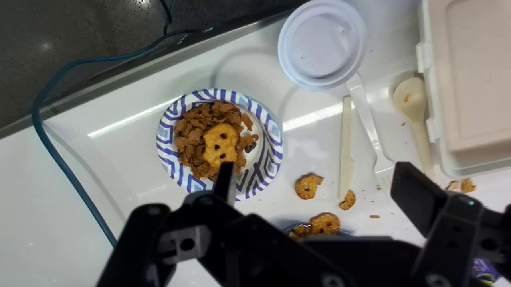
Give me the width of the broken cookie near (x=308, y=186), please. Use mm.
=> 31 mm.
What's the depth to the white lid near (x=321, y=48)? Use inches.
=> 12.6 in.
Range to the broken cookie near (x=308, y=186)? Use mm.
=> 397 mm.
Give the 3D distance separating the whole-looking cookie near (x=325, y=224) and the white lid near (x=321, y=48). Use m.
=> 0.246 m.
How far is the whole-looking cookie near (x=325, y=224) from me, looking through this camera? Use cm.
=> 42.4 cm.
